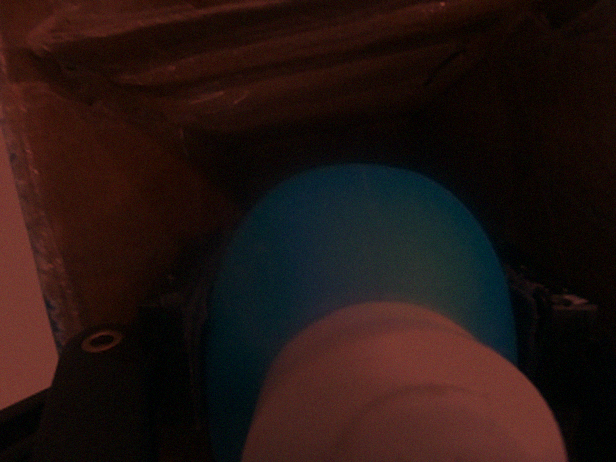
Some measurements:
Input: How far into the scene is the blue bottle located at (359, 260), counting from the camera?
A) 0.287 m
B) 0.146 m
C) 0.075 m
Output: C)
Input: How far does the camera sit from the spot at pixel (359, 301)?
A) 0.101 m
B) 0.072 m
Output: B)
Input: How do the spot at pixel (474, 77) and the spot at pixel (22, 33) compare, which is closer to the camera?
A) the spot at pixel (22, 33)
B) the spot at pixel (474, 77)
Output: A)
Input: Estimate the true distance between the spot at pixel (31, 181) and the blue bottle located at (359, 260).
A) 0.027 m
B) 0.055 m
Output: B)
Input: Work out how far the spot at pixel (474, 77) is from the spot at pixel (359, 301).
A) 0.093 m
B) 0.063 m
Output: A)
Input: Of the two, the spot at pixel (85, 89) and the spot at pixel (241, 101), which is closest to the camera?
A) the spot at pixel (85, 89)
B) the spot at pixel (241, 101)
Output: A)
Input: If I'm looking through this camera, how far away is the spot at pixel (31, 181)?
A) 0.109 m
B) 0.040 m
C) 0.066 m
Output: C)
